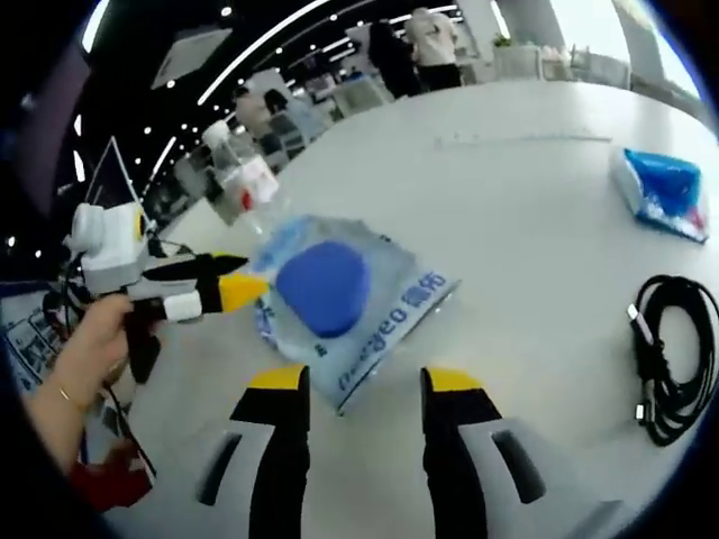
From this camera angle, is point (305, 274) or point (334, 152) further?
point (334, 152)

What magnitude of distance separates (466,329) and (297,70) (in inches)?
141.82

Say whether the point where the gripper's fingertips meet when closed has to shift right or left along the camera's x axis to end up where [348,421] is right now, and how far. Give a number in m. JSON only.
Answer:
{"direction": "left", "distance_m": 0.020}

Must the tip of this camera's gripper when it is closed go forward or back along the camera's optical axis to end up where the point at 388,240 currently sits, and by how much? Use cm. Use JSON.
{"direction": "forward", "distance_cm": 6.4}

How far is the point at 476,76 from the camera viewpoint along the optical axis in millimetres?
1718

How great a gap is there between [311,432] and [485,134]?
408mm

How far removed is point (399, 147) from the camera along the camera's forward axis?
36.5cm

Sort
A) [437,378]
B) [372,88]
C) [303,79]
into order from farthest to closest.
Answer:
[303,79], [372,88], [437,378]

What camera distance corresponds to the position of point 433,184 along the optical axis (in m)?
0.245

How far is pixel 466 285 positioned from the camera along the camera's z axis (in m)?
0.146

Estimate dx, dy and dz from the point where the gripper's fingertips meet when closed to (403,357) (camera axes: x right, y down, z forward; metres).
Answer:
(0.012, -0.001, 0.004)

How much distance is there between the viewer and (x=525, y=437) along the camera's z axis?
46 mm

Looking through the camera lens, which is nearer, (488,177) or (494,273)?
(494,273)

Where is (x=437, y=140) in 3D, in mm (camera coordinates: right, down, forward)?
(116, -196, 327)

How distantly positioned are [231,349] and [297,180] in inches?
15.31

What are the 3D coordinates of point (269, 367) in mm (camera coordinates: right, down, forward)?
(-76, 82, 167)

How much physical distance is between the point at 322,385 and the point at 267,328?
0.084 meters

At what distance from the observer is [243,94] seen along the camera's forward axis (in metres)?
2.289

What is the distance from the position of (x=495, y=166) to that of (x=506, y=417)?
0.242m

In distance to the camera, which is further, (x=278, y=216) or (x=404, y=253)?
(x=278, y=216)

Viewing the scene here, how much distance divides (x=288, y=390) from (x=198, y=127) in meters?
5.974

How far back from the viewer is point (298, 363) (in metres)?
0.156

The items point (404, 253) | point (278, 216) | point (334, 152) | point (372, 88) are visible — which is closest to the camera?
point (404, 253)

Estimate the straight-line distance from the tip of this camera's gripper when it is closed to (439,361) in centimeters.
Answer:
3.2

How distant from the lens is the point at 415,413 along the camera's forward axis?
10.6cm

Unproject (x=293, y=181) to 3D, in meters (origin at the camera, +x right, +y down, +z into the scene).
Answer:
(-0.154, -0.184, 0.485)

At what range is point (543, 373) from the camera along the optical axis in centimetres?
8.8
